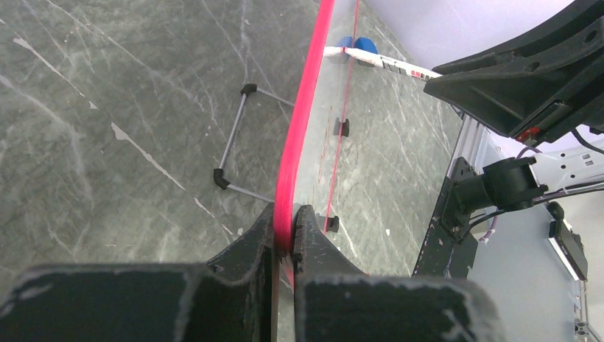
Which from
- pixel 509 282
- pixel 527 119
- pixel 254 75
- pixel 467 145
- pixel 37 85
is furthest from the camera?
pixel 467 145

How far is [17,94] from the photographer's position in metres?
0.286

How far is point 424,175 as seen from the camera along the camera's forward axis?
0.599 metres

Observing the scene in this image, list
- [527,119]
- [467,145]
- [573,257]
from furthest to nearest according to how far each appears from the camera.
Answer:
[573,257] > [467,145] > [527,119]

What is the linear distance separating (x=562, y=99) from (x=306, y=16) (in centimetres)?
44.0

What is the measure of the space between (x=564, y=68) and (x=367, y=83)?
1.318ft

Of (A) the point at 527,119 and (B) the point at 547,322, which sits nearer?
(A) the point at 527,119

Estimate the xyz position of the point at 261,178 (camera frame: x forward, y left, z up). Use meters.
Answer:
(0.399, 0.050, -0.009)

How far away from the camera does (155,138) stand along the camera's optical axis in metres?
0.341

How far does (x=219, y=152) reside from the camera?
14.90 inches

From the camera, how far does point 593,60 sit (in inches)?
7.66

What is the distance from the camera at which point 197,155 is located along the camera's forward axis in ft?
1.187

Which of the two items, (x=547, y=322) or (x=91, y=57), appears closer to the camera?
(x=91, y=57)

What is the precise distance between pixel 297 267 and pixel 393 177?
0.495 m

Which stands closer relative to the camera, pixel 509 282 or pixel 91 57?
pixel 91 57

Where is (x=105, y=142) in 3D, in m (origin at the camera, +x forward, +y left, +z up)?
(0.313, 0.194, 0.028)

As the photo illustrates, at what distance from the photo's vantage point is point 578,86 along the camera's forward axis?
0.678 ft

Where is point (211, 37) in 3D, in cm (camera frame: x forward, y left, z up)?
(42.5, 12.2, 17.9)

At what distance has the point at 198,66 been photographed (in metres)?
0.399

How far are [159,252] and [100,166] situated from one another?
0.100 m

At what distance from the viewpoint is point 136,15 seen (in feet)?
1.230

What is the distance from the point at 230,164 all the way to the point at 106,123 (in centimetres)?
13.4

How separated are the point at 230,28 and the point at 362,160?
0.279 meters
